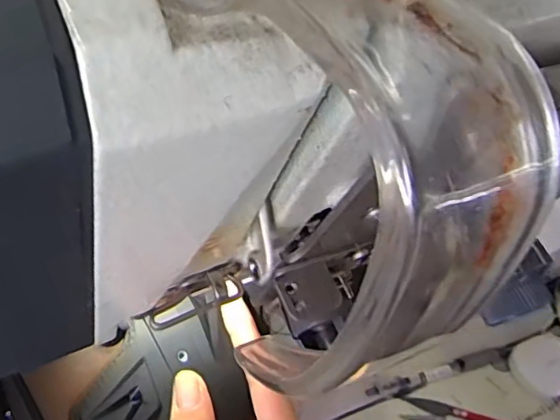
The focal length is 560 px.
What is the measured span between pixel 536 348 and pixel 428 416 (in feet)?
0.391

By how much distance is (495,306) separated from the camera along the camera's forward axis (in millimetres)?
573

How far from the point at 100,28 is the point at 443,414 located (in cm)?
50.5

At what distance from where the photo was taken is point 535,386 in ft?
1.769

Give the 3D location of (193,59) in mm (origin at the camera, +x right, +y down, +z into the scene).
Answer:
(-12, -20, 72)

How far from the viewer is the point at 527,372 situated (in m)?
0.541

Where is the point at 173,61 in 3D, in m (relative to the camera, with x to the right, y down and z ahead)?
(-0.014, -0.019, 0.071)

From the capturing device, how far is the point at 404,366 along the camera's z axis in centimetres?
51.2

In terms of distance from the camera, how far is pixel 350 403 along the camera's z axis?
19.38 inches

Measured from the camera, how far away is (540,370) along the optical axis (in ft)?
1.778

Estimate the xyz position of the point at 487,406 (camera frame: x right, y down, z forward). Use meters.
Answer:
(0.167, 0.162, 0.525)

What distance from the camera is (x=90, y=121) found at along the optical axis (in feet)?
0.225

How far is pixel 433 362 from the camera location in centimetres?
52.5

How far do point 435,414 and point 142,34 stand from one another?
497 mm

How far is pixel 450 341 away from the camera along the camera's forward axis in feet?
1.748
